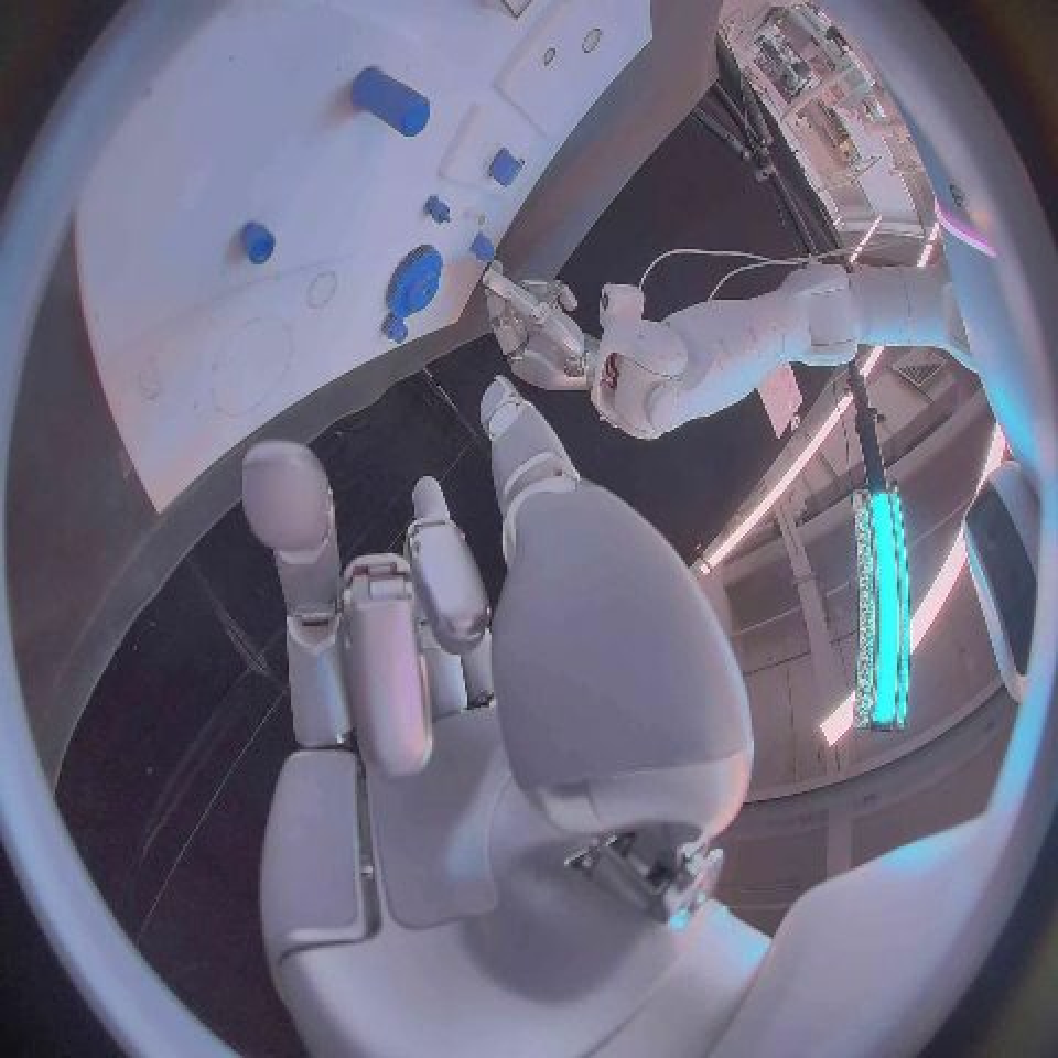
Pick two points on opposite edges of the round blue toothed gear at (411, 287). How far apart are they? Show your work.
Physical size ≈ 5.9 cm
Edge pixels: (393, 314), (435, 252)
Size in the image = √((435 − 393)² + (314 − 252)²) = 75 px
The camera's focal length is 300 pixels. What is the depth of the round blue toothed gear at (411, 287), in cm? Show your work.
Depth = focal length × physical size / size in the image = 300 × 5.9 / 75 = 23.6 cm
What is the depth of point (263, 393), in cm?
15.7
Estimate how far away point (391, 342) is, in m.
0.282
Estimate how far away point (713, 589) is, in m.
2.228
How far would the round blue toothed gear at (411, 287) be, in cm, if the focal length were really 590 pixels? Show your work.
Depth = focal length × physical size / size in the image = 590 × 5.9 / 75 = 46.4 cm
